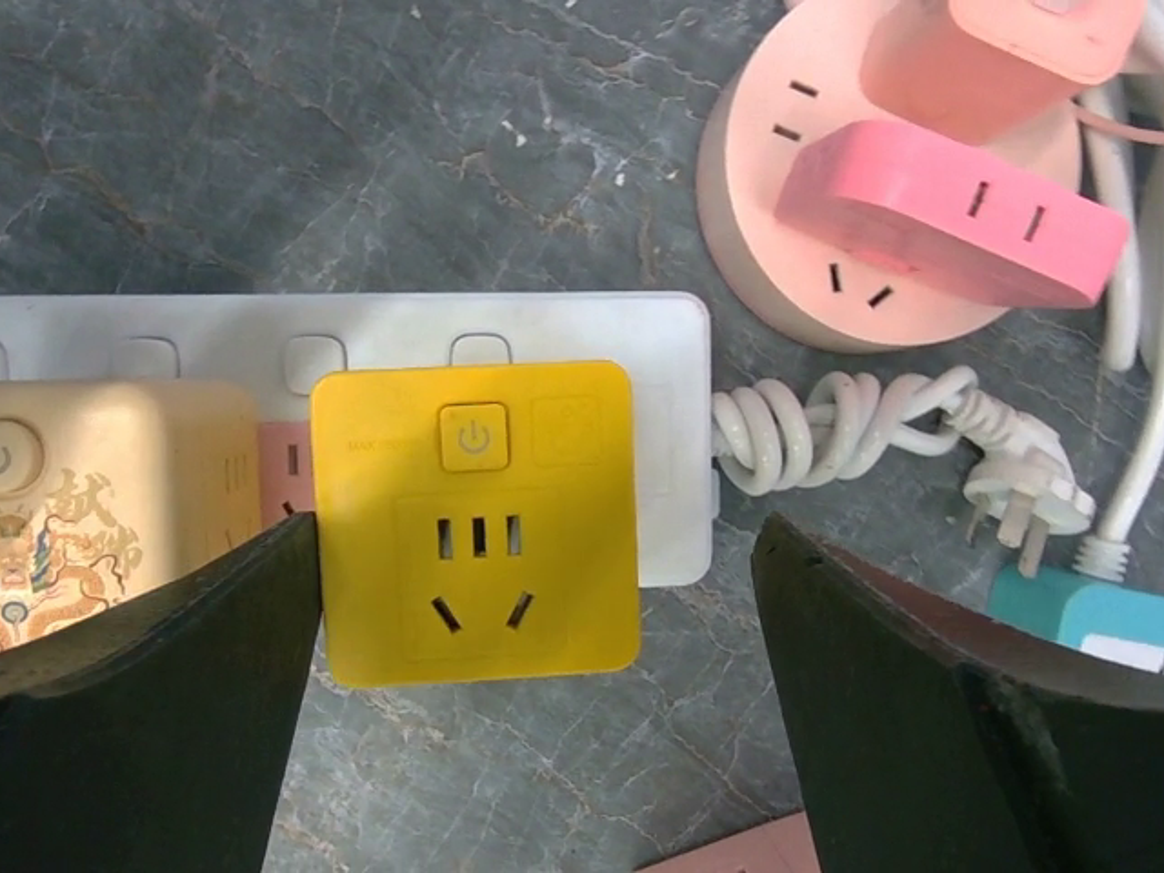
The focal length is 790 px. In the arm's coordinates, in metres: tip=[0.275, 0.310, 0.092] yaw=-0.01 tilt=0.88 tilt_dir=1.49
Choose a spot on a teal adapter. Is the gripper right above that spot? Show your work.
Teal adapter: at (1108, 628)
Going straight down, the gripper lands at: (538, 527)
Error right in the image ≈ 0.164 m
Error up in the image ≈ -0.036 m
Image right, in the arm's axes = (cos(yaw), sin(yaw)) = (cos(-0.01), sin(-0.01)) = (1.000, -0.010)
Image up, in the arm's axes = (-sin(yaw), cos(yaw)) = (0.010, 1.000)
Move = error right * image right + error up * image up = 0.164 * (1.000, -0.010) + (-0.036) * (0.010, 1.000) = (0.164, -0.038) m
Target = tip + move = (0.275, 0.310) + (0.164, -0.038) = (0.439, 0.272) m
Length of the move = sqrt(0.164^2 + (-0.038)^2) = 0.168 m
Lined up (within 0.02 m)? 0.168 >= 0.02, so no
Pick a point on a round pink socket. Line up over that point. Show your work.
Round pink socket: at (755, 160)
Going straight down, the gripper lands at: (538, 527)
Error right in the image ≈ 0.061 m
Error up in the image ≈ 0.090 m
Image right, in the arm's axes = (cos(yaw), sin(yaw)) = (cos(-0.01), sin(-0.01)) = (1.000, -0.010)
Image up, in the arm's axes = (-sin(yaw), cos(yaw)) = (0.010, 1.000)
Move = error right * image right + error up * image up = 0.061 * (1.000, -0.010) + 0.090 * (0.010, 1.000) = (0.062, 0.089) m
Target = tip + move = (0.275, 0.310) + (0.062, 0.089) = (0.337, 0.399) m
Length of the move = sqrt(0.062^2 + 0.089^2) = 0.108 m
Lined up to begin with (within 0.02 m)? 0.108 >= 0.02, so no
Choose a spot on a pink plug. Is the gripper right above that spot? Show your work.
Pink plug: at (953, 210)
Going straight down, the gripper lands at: (538, 527)
Error right in the image ≈ 0.080 m
Error up in the image ≈ 0.062 m
Image right, in the arm's axes = (cos(yaw), sin(yaw)) = (cos(-0.01), sin(-0.01)) = (1.000, -0.010)
Image up, in the arm's axes = (-sin(yaw), cos(yaw)) = (0.010, 1.000)
Move = error right * image right + error up * image up = 0.080 * (1.000, -0.010) + 0.062 * (0.010, 1.000) = (0.081, 0.061) m
Target = tip + move = (0.275, 0.310) + (0.081, 0.061) = (0.356, 0.371) m
Length of the move = sqrt(0.081^2 + 0.061^2) = 0.101 m
Lined up (within 0.02 m)? 0.101 >= 0.02, so no
